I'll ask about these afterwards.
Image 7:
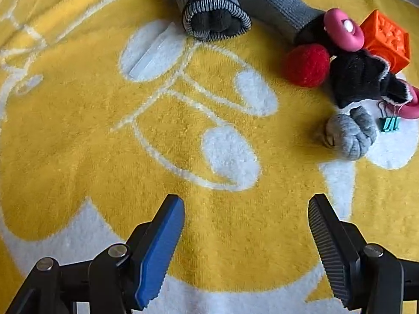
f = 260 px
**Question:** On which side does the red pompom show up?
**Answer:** Right

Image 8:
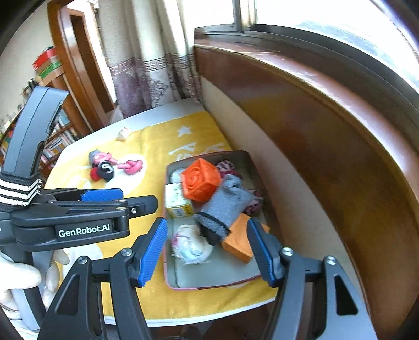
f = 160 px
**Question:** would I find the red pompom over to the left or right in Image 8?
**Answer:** Left

